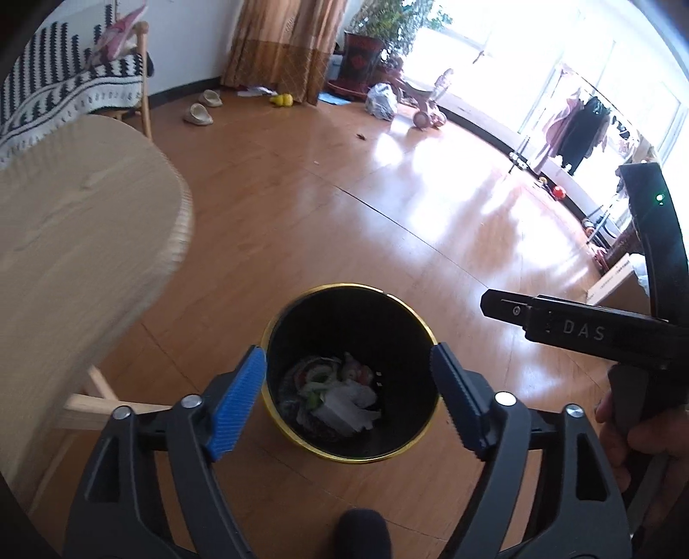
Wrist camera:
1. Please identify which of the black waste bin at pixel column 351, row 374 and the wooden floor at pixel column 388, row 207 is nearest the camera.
The black waste bin, it seems.
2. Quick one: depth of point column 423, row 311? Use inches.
Close to 28.7in.
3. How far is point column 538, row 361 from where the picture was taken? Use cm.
Looks like 73.7cm.
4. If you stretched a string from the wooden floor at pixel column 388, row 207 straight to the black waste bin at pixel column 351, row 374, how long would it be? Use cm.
That's roughly 68.9cm.
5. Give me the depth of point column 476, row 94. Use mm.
Point column 476, row 94 sits about 2128mm away.
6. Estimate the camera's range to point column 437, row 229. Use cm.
Depth: 98.6cm.
